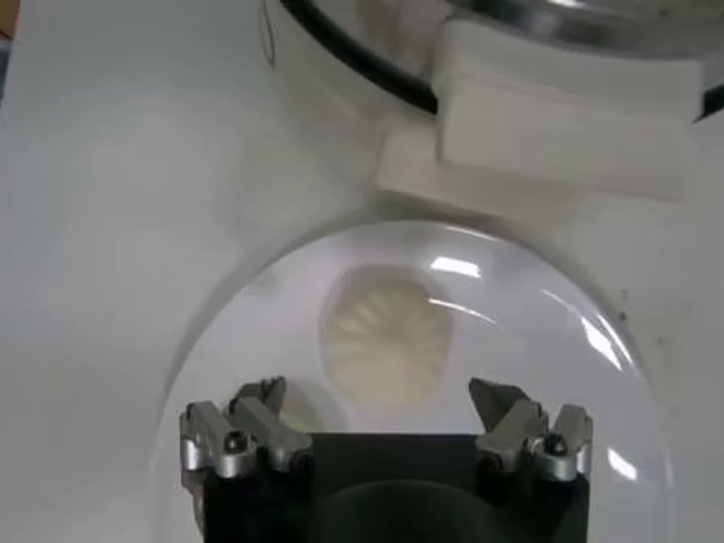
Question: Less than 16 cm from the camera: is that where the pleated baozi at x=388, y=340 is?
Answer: No

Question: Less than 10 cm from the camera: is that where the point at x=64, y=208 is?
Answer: No

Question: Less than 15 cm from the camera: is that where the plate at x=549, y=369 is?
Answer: No

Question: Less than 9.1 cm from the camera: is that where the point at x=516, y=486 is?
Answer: No

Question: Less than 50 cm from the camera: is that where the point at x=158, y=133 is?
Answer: Yes

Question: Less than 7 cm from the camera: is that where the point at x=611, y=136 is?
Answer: No

